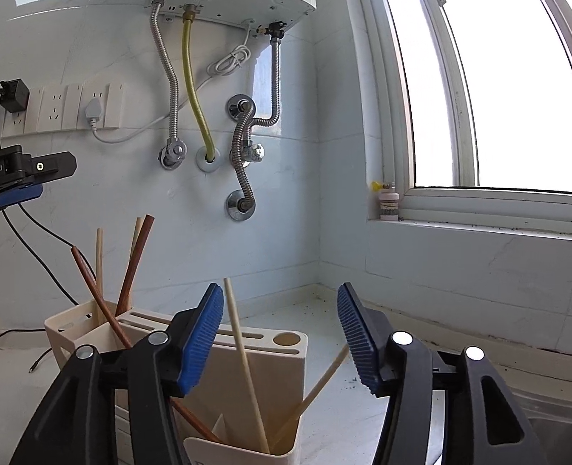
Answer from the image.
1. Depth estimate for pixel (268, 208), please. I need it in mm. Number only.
573
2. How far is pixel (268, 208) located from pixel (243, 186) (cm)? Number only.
13.4
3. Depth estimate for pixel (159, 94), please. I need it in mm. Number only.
404
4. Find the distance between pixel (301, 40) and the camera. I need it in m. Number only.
0.569
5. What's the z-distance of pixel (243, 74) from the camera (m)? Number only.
0.494
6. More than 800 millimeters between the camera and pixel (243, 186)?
No.
